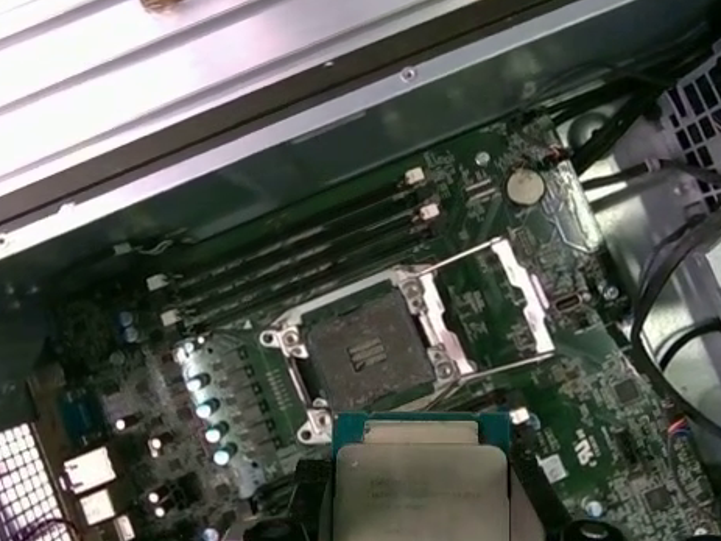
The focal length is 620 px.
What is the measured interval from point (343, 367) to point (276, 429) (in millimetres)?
49

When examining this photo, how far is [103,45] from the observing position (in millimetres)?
368

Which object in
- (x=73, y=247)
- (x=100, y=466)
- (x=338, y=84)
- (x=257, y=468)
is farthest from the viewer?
(x=257, y=468)

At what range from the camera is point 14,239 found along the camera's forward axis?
0.20m

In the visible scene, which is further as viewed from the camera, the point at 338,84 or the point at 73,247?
the point at 73,247

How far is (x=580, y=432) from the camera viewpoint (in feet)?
1.08

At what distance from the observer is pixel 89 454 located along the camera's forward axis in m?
0.31

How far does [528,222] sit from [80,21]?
0.29 m

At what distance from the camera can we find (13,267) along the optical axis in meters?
0.26

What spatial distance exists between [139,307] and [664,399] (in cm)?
28.9

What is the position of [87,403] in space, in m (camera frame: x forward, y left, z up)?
(0.342, 0.147, -0.071)

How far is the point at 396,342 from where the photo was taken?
13.13 inches

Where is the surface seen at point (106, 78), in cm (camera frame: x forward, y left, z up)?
(36.8, 15.1, 11.4)

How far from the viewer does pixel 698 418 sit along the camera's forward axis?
315 millimetres

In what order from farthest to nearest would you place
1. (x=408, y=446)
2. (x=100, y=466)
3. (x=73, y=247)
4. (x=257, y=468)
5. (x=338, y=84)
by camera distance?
(x=257, y=468) → (x=100, y=466) → (x=73, y=247) → (x=338, y=84) → (x=408, y=446)

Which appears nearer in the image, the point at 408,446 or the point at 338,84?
the point at 408,446

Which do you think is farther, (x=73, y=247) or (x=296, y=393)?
(x=296, y=393)

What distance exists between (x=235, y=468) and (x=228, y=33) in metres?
0.25

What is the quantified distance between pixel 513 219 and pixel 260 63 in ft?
0.57

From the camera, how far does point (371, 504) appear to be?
0.15m

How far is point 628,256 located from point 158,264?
26.2 cm

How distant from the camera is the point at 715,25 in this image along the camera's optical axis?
28.9 cm

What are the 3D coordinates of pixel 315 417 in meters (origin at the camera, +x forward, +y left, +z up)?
(0.333, 0.024, -0.077)
